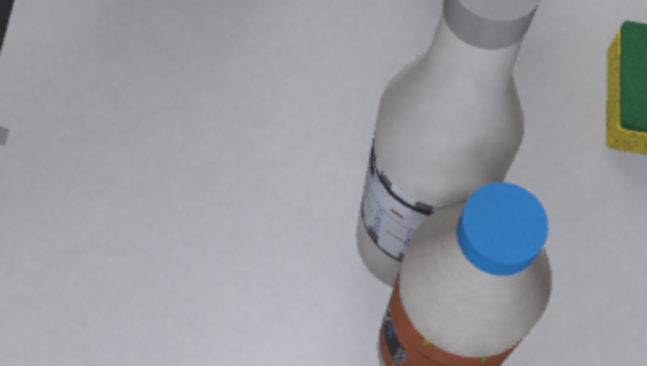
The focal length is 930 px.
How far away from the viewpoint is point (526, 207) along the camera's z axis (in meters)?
0.326

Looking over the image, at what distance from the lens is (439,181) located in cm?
36.7

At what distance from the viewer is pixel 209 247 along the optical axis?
0.500 meters

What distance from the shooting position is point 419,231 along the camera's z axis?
0.373 meters
